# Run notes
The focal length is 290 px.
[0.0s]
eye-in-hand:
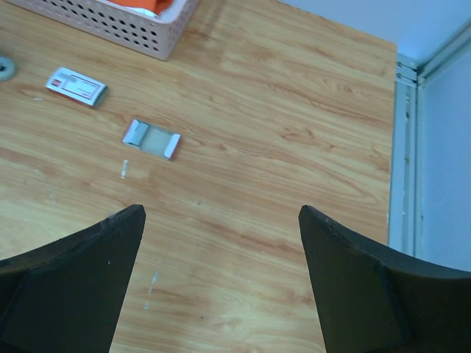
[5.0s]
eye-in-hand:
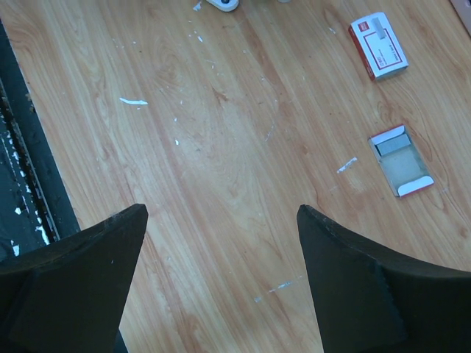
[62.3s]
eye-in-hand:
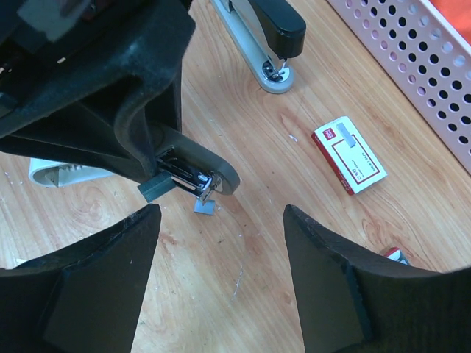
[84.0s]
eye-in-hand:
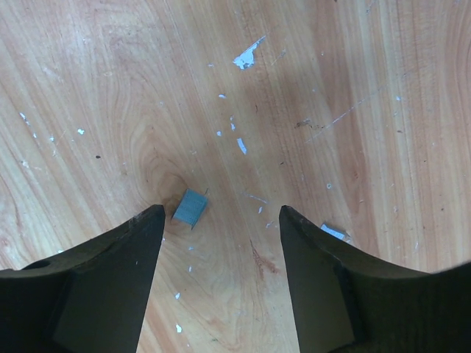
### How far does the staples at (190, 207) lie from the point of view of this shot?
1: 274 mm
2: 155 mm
2

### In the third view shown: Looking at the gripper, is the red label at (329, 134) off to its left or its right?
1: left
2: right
2

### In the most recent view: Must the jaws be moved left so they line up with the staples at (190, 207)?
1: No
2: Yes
2

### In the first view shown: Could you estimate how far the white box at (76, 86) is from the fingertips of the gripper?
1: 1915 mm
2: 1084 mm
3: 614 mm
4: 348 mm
4

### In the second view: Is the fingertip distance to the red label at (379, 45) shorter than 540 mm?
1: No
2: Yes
2

